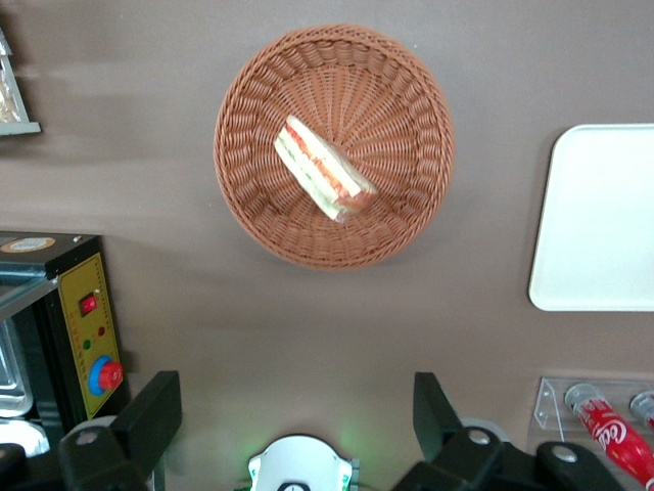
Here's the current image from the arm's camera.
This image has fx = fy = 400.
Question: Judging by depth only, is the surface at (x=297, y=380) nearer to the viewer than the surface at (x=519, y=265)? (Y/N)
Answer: N

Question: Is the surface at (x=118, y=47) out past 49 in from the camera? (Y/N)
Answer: N

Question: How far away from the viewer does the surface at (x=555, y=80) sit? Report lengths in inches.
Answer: 19.5

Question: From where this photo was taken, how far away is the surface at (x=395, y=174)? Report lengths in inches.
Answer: 20.9

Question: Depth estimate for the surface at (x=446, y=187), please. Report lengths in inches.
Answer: 19.2

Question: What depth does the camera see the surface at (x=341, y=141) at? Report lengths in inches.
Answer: 20.3

